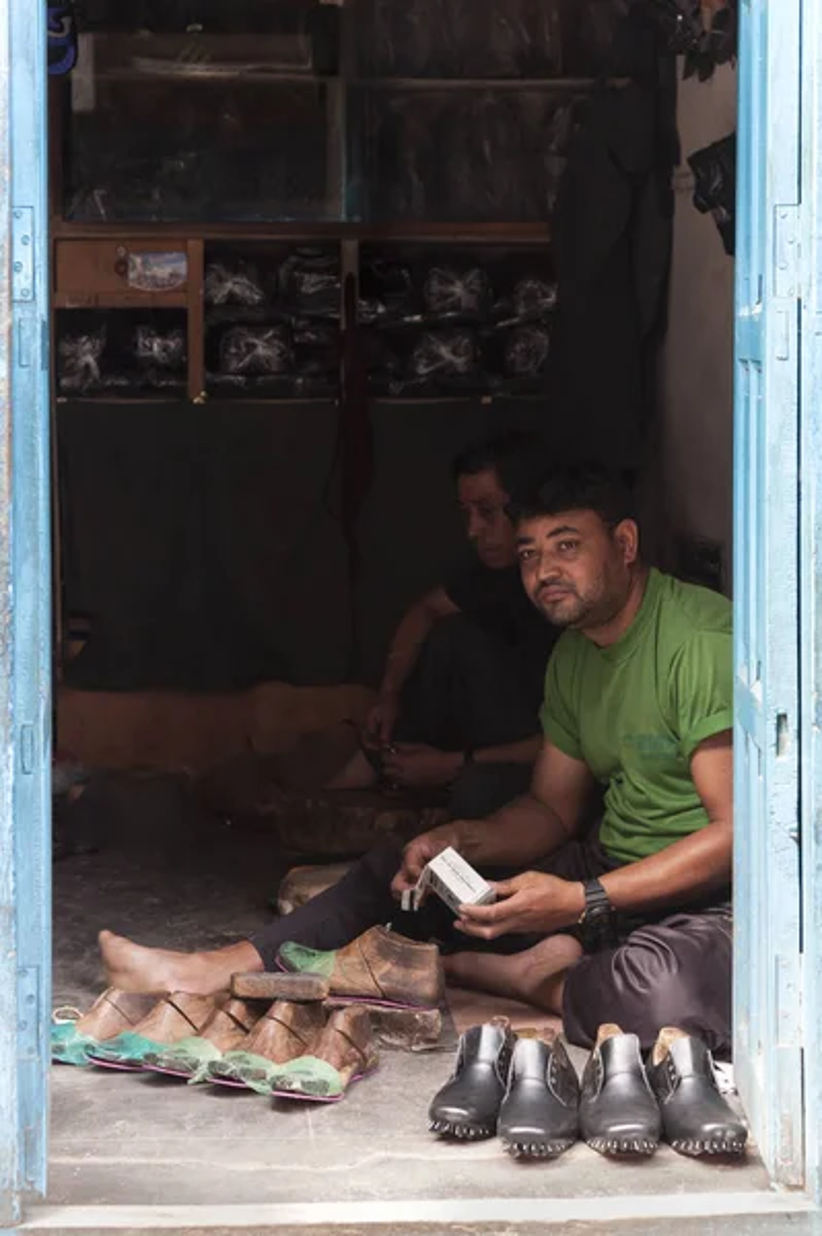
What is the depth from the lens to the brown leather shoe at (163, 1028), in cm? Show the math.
Opposite edges: (103, 1068), (209, 996)
Physical span across the line of sight ≈ 26.0 cm
Span in the image = √((209 - 103)² + (1068 - 996)²) = 128 px
Focal length ≈ 2180 px
Depth = focal length × physical span / span in the image = 2180 × 26.0 / 128 = 442.8 cm
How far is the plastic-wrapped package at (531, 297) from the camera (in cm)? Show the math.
Opposite edges: (512, 297), (556, 297)
Physical span across the line of sight ≈ 15.9 cm
Span in the image = 556 - 512 = 44 px
Depth = focal length × physical span / span in the image = 2180 × 15.9 / 44 = 787.8 cm
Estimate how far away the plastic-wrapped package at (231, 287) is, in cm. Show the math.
Opposite edges: (204, 290), (264, 290)
Physical span across the line of sight ≈ 21.0 cm
Span in the image = 264 - 204 = 60 px
Depth = focal length × physical span / span in the image = 2180 × 21.0 / 60 = 763.0 cm
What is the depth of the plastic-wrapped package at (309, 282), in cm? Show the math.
Opposite edges: (309, 246), (309, 315)
Physical span across the line of sight ≈ 24.3 cm
Span in the image = 315 - 246 = 69 px
Depth = focal length × physical span / span in the image = 2180 × 24.3 / 69 = 767.7 cm
